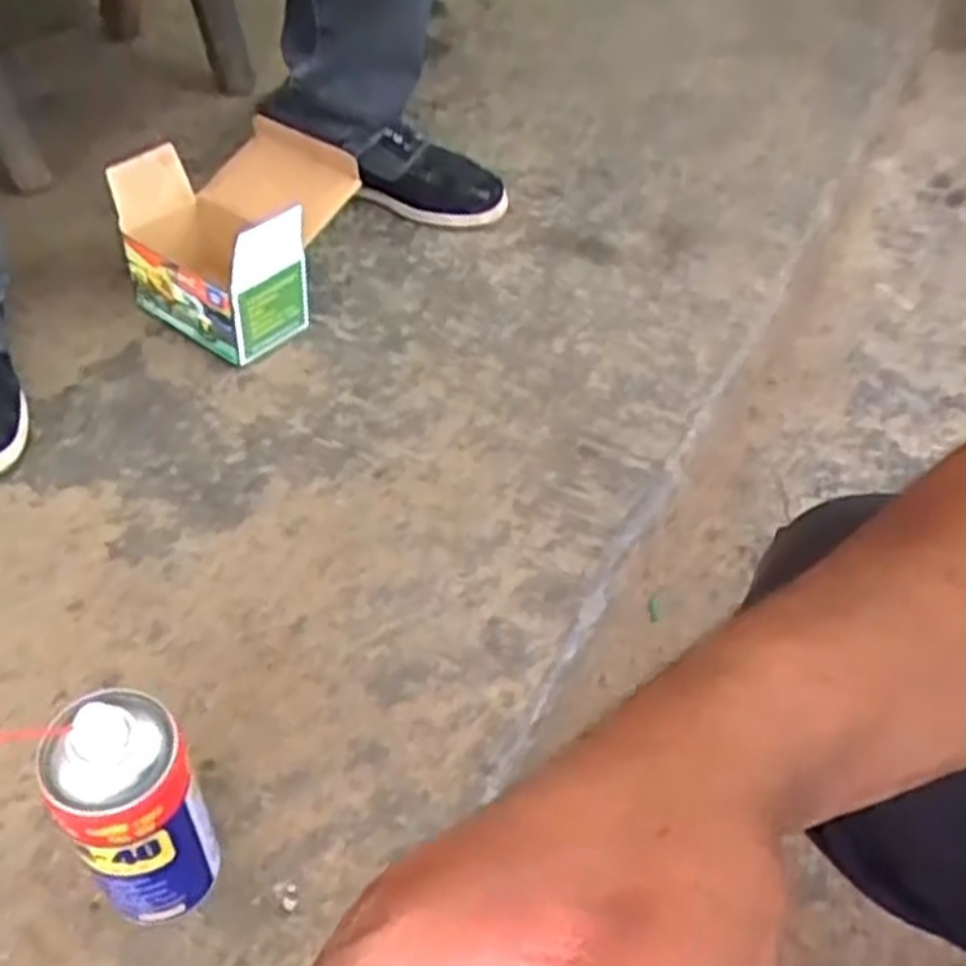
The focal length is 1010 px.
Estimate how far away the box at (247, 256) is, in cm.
90.0
